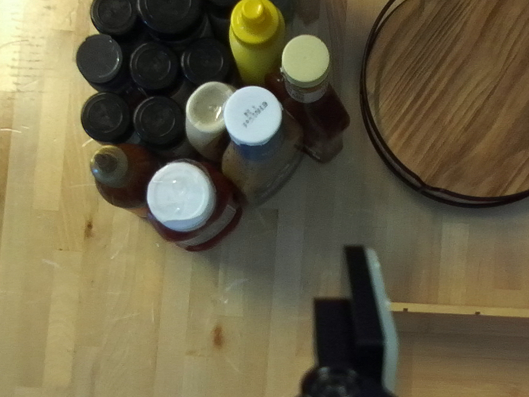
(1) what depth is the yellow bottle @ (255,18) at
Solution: about 49.9 cm
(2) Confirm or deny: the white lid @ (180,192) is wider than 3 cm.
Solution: yes
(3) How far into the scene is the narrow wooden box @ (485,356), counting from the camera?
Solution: about 62.7 cm
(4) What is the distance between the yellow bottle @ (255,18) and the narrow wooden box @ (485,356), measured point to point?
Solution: about 38.7 cm
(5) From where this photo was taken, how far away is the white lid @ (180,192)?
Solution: about 49.4 cm
